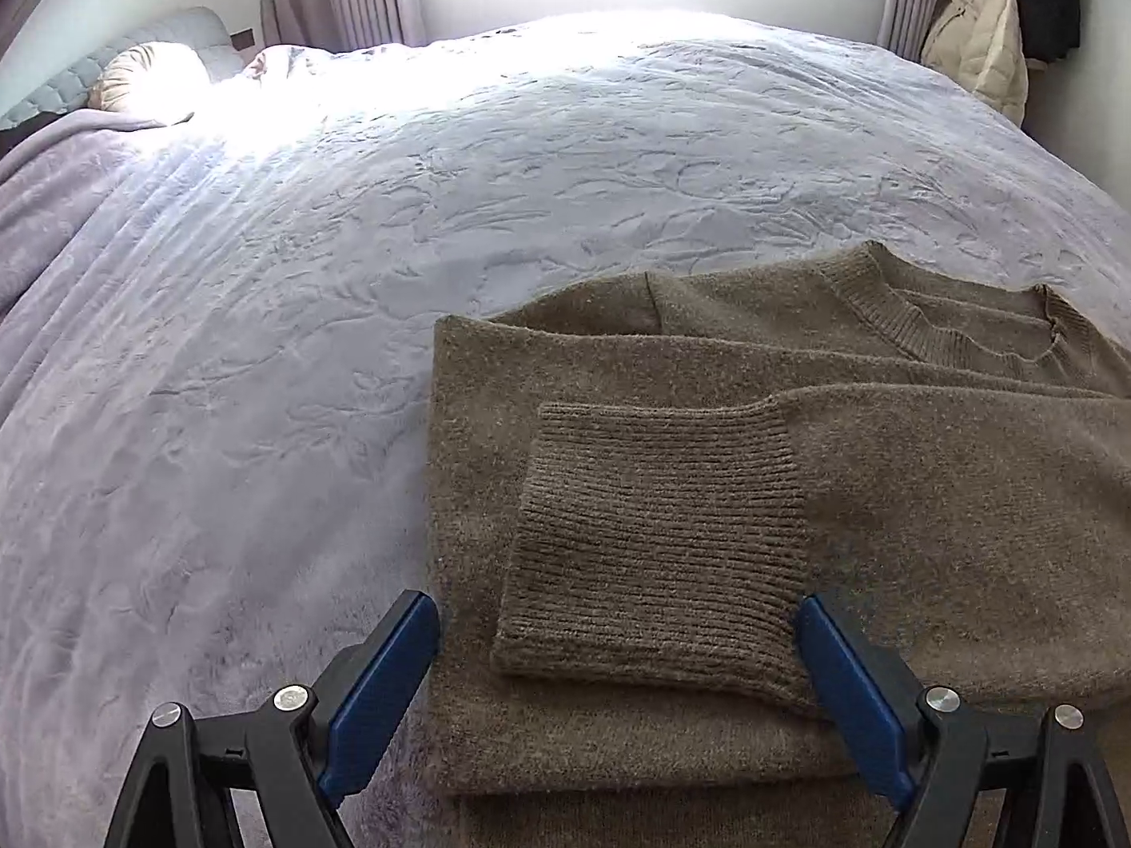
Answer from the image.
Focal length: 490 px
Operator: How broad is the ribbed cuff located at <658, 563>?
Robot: I'd say 7.3 cm.
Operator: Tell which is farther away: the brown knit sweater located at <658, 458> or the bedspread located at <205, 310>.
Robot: Looks like the bedspread.
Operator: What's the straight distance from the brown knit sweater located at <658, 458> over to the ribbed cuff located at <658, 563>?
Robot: It's about 3.1 cm.
